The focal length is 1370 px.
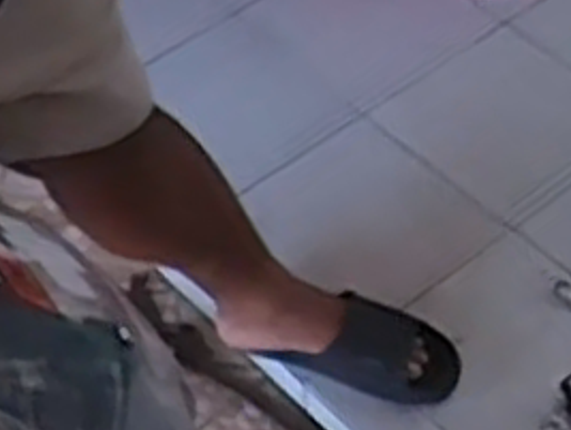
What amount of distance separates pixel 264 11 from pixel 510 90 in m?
0.402

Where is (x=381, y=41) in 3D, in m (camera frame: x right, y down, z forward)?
(0.151, -0.271, 2.156)

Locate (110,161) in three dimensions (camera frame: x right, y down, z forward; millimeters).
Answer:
(-184, -56, 1457)

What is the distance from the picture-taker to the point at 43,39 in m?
1.197

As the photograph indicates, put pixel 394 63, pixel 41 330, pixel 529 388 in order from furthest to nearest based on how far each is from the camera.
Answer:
pixel 394 63, pixel 529 388, pixel 41 330

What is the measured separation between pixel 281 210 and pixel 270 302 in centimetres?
48.6

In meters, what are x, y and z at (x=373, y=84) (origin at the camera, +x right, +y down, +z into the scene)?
(0.135, -0.200, 2.103)

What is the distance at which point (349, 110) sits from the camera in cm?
209.4

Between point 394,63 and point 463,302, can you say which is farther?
point 394,63

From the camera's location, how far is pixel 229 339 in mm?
1708

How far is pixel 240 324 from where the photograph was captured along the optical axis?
1.669 metres

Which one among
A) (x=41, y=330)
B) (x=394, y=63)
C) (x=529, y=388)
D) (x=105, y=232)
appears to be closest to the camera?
(x=41, y=330)

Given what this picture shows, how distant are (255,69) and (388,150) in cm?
24.4

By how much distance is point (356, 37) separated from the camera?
2.161 m

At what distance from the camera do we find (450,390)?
1698 millimetres

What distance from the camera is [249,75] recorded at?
6.965 feet

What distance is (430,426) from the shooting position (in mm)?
1659

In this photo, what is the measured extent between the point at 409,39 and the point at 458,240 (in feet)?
1.208

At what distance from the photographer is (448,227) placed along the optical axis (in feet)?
6.547

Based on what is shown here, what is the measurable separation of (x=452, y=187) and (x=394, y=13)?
34.6 centimetres

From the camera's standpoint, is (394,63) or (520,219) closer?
(520,219)

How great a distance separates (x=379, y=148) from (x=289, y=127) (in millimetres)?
144
